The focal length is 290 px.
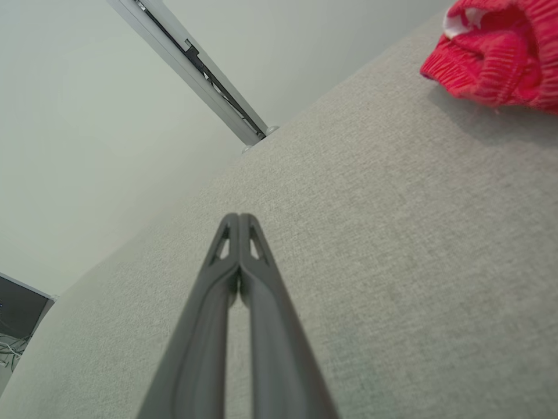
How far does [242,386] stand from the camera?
16.8 cm

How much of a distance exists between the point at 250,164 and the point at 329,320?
234 mm

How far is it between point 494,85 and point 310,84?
0.531 meters

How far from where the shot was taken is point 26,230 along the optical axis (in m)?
0.769

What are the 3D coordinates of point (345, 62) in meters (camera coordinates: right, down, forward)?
(0.137, -0.307, 0.607)

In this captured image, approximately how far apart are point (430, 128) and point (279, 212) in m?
0.124

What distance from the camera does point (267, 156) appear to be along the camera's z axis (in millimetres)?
336

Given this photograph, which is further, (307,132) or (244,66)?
(244,66)

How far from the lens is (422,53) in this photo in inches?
10.81

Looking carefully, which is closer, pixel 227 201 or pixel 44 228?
pixel 227 201

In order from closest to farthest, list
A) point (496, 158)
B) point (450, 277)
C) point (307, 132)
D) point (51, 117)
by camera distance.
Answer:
point (450, 277) < point (496, 158) < point (307, 132) < point (51, 117)

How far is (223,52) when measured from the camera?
0.564 m

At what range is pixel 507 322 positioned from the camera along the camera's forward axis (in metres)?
0.122

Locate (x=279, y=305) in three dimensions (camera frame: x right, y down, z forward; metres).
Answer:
(0.000, 0.021, 0.064)

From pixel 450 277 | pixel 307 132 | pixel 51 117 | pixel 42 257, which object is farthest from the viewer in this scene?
pixel 42 257

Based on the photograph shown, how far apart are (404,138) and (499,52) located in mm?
77

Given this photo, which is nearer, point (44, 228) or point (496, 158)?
point (496, 158)

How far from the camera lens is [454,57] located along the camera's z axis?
18.5cm

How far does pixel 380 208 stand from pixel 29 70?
0.737 m

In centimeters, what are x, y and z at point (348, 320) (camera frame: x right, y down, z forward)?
(3.6, 5.9, 15.7)

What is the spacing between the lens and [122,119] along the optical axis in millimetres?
615

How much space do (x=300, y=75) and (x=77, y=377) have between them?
2.087ft

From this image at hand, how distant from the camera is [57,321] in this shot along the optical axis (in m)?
0.460
